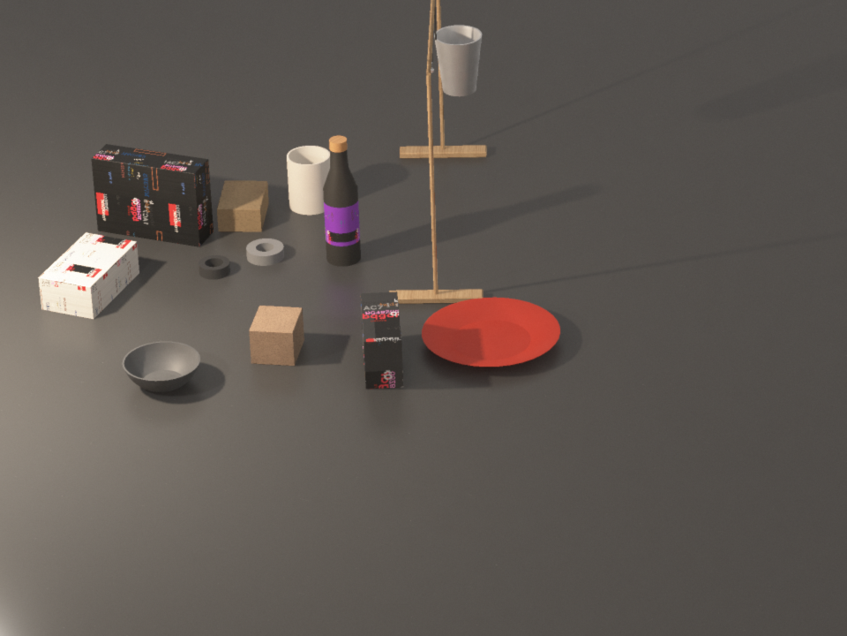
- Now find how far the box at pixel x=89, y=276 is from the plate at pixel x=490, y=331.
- 0.69 m
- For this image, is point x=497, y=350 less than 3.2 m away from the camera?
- no
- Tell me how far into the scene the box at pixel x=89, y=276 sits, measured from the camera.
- 5.54 m
